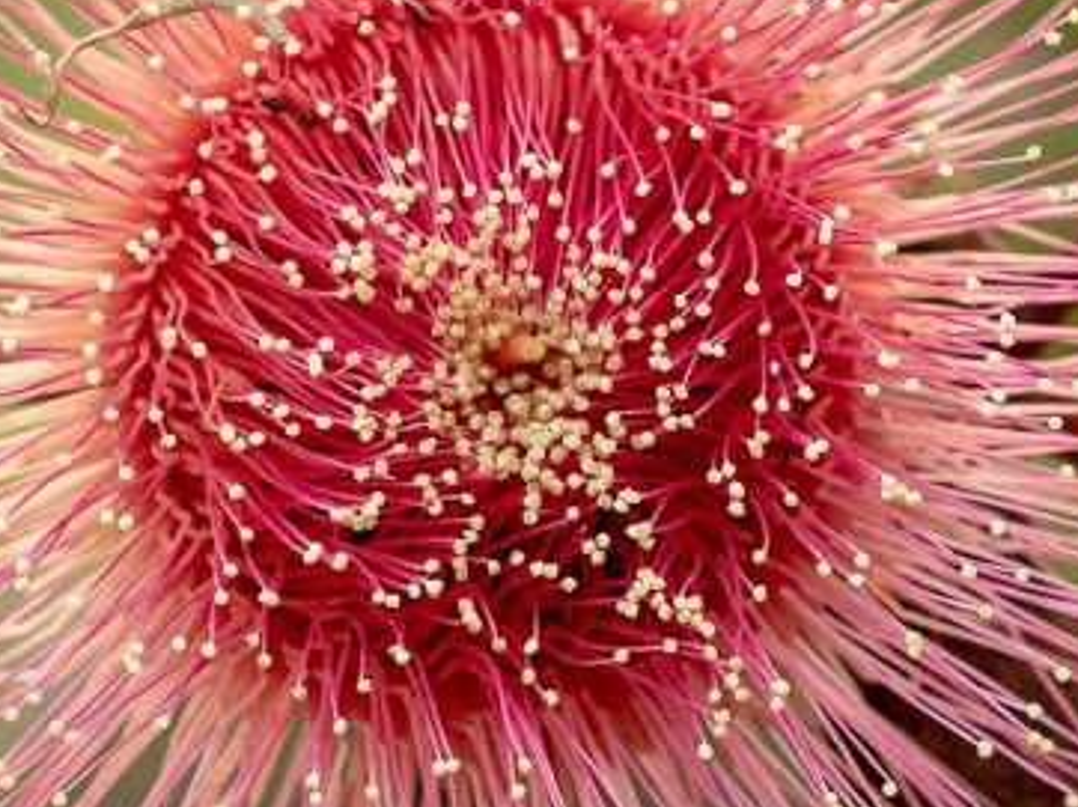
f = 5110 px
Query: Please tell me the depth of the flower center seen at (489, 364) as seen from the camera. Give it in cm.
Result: The camera is 20.9 cm from the flower center seen at (489, 364).
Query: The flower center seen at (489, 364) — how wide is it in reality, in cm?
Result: Best guess: 3.1 cm.
